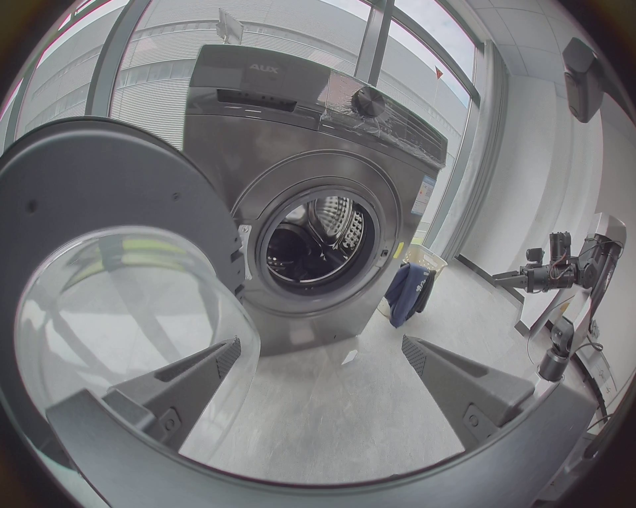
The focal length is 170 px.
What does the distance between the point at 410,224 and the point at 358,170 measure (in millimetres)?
246

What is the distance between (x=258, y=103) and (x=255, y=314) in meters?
0.465

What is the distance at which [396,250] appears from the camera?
0.501m

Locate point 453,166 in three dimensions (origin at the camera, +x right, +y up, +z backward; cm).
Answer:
(154.7, 100.4, -151.6)

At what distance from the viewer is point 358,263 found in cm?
51.6

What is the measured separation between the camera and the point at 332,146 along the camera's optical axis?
10.91 inches

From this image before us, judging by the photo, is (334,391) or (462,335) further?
(462,335)

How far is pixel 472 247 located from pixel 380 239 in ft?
7.520

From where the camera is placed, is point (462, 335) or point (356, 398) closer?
point (356, 398)

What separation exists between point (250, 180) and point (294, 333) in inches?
19.15

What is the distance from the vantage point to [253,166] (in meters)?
0.254

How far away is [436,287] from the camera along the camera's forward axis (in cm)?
129.0

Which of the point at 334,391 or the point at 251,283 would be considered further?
the point at 334,391

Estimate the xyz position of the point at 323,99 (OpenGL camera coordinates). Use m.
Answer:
(0.009, 0.250, -0.219)

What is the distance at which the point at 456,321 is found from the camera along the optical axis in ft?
3.118

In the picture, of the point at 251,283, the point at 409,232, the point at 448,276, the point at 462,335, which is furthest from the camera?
the point at 448,276

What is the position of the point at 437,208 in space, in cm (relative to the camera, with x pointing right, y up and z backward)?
(144.3, 55.0, -178.2)

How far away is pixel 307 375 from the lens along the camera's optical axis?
561 millimetres

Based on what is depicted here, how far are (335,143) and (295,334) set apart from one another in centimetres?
55.8

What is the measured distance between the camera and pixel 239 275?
299mm

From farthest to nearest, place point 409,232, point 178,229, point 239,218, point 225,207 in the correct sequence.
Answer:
point 409,232 > point 239,218 > point 225,207 > point 178,229

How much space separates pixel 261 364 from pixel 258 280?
395 mm

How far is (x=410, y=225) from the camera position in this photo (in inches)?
18.23
